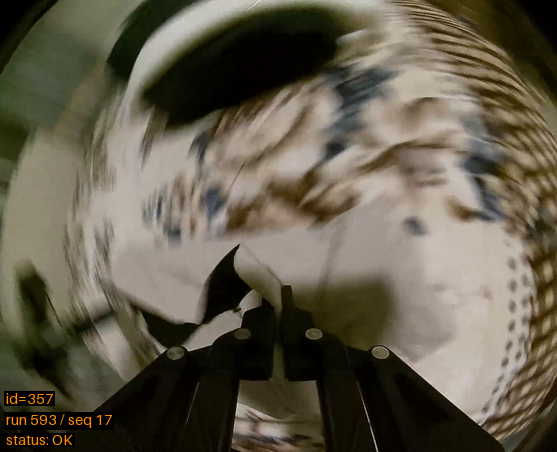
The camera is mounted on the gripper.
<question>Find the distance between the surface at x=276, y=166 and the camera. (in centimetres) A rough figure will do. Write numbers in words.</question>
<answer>twenty-three centimetres</answer>
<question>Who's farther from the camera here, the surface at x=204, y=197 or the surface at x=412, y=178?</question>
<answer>the surface at x=204, y=197</answer>
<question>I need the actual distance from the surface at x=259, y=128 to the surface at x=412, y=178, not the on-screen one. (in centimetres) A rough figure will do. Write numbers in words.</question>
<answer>nineteen centimetres</answer>
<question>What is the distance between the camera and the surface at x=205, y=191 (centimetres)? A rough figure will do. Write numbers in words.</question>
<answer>twenty-seven centimetres</answer>
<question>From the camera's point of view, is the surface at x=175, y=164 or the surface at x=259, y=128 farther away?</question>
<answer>the surface at x=175, y=164</answer>
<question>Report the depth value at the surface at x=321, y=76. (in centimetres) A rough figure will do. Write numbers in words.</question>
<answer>twenty-two centimetres</answer>
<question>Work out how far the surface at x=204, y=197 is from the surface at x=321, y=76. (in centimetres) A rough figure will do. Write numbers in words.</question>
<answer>twenty-three centimetres</answer>
